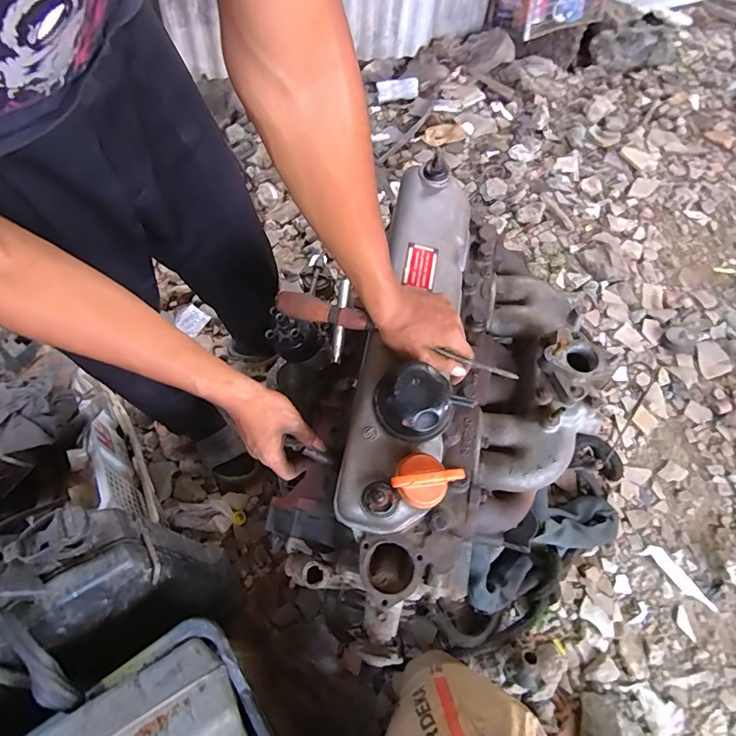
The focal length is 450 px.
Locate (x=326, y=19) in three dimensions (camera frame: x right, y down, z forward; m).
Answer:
(-0.024, -0.198, 0.255)

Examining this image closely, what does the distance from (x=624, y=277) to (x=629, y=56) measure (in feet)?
3.03

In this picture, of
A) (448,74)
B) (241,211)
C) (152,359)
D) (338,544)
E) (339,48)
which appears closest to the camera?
(339,48)

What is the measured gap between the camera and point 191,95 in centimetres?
52.4

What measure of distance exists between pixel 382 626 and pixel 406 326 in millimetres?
362

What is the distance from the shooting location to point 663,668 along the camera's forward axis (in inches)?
33.35

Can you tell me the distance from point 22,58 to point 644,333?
4.340ft

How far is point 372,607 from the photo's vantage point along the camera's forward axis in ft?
1.79

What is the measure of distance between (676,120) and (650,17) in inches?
20.82

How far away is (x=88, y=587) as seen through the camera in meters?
0.57

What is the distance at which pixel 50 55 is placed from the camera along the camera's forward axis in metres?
0.25

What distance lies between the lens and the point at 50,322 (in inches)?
14.06

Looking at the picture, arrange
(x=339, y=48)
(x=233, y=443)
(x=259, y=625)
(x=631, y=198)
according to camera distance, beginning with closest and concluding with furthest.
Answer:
(x=339, y=48) < (x=259, y=625) < (x=233, y=443) < (x=631, y=198)

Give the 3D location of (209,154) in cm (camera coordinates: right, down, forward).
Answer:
(-20.6, -27.5, 56.9)

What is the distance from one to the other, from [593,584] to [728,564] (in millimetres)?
264

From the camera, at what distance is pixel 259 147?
1432 mm

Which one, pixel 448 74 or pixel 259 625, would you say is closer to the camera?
pixel 259 625

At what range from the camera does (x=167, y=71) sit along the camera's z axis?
478mm

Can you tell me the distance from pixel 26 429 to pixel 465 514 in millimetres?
673

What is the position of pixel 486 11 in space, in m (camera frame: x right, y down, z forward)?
(0.417, -1.271, 1.637)

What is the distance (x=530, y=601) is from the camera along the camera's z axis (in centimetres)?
89.4

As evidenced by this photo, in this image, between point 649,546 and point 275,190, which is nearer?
point 649,546
